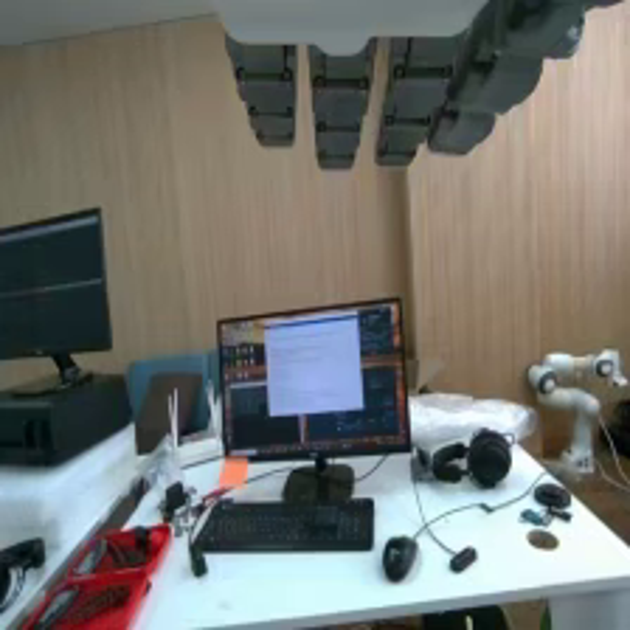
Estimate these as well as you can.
The black keyboard at pixel (285, 527) is at a depth of 3.1 ft.
The mouse at pixel (400, 558) is at a depth of 2.6 ft.
The monitor at pixel (313, 386) is at a depth of 3.6 ft.
The point at (580, 108) is at a depth of 8.2 ft.
